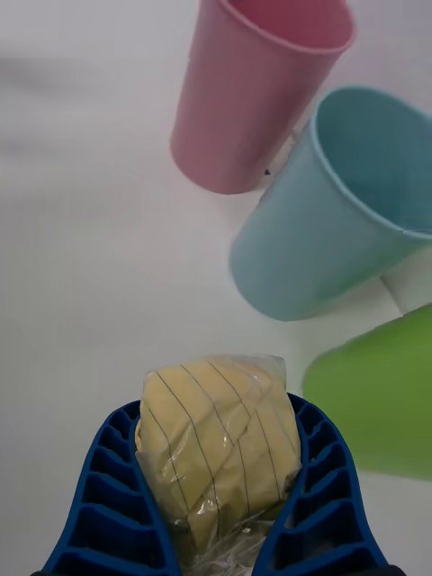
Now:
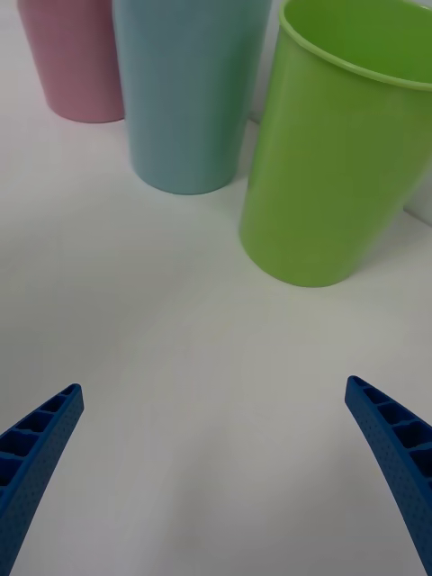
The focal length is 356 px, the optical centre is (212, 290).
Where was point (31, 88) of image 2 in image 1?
[160, 119]
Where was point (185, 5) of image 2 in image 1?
[371, 234]
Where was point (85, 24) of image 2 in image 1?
[248, 121]
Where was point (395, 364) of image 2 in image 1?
out of view
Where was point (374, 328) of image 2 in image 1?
[388, 536]
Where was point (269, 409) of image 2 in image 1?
out of view
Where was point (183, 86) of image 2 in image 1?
[324, 267]
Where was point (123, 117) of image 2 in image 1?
[239, 193]
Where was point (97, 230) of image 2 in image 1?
[178, 334]
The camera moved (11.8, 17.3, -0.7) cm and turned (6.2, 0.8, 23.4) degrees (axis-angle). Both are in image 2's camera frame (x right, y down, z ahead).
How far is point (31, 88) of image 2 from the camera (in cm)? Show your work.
In image 1: (160, 119)
Lens distortion: small
Corrected for the turn = (160, 119) rotated by (-6.2, -0.8, -23.4) degrees = (103, 197)
Shift in y = 197 - 88 = 109 px
Pixels from centre = 197 - 290 = -93 px
Depth = (focal length × move down - pixels from centre × move ahead) / shift = (356 × 17.3 - (-93) × (-0.7)) / 109 = (6158.8 - 65.1) / 109 = 6093.7 / 109 = 55.9 cm
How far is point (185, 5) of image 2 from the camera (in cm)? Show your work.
In image 1: (371, 234)
Lens distortion: too large to triangulate
Depth ≈ 28.4 cm
